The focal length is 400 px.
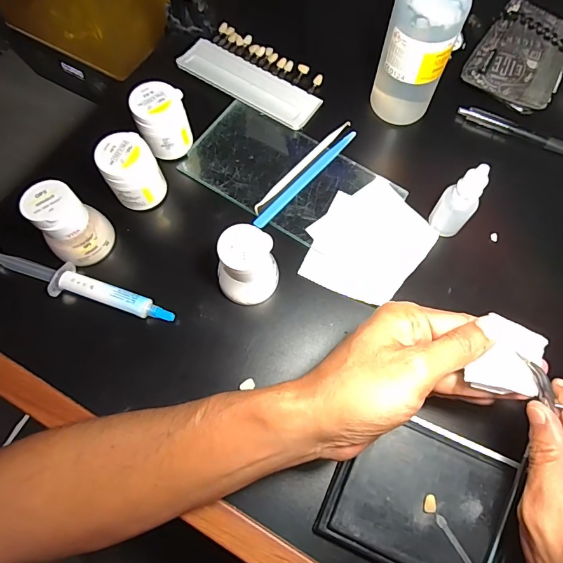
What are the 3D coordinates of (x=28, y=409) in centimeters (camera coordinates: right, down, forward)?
(-18.9, 9.7, 31.5)

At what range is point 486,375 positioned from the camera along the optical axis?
23.7cm

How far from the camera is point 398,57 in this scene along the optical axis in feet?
1.151

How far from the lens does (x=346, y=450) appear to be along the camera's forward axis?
228mm

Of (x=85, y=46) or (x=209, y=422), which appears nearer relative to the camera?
(x=209, y=422)

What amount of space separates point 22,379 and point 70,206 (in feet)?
0.456

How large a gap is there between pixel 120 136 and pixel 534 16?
1.384ft

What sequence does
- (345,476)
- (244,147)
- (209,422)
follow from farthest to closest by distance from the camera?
1. (244,147)
2. (345,476)
3. (209,422)

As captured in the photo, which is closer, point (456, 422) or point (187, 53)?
point (456, 422)

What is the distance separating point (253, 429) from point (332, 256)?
0.184m

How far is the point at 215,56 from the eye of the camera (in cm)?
44.0

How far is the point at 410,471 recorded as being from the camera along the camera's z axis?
280 millimetres

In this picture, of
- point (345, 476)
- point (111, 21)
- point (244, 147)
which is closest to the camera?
point (345, 476)

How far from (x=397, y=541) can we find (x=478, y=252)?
249mm

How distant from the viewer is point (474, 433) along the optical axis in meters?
0.304

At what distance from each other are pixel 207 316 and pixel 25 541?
0.591 ft

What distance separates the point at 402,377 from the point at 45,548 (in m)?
0.227

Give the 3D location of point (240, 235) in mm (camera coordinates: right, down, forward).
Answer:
(-29, -33, 300)

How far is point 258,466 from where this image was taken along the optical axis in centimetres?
23.1

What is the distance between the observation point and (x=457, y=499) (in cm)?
27.2

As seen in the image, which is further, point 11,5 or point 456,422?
point 11,5

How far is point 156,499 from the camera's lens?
23.5cm

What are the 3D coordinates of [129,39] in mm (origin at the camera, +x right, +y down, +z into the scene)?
(-206, -333, 584)
